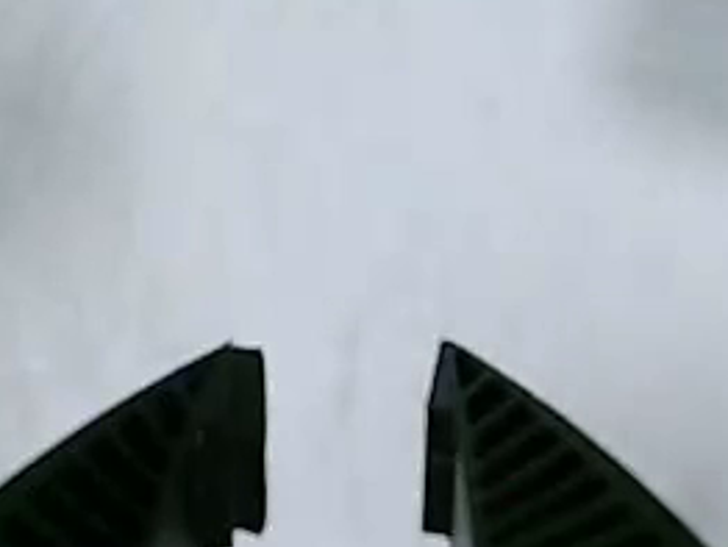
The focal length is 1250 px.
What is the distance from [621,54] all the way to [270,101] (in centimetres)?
6.1

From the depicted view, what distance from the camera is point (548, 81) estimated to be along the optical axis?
211 mm

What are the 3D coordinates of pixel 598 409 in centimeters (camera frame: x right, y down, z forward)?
(3.8, 2.2, 20.6)

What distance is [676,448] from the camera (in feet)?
0.678

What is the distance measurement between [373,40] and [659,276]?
0.202ft

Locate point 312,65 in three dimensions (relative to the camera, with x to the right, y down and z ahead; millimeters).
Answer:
(-9, -35, 206)

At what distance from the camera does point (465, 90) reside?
0.209m

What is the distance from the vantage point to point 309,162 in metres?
0.204

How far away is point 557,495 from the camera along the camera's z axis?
0.351 ft

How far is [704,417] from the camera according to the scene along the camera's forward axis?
0.208 metres

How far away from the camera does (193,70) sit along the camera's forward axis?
203 mm

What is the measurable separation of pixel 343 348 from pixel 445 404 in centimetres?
7.8

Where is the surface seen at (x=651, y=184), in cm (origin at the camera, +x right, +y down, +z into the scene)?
(4.8, -1.5, 21.2)

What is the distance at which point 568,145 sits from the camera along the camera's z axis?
210 mm

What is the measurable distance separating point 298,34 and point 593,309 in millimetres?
67

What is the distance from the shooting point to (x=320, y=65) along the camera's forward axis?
0.206m

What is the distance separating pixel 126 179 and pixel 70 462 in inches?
3.73
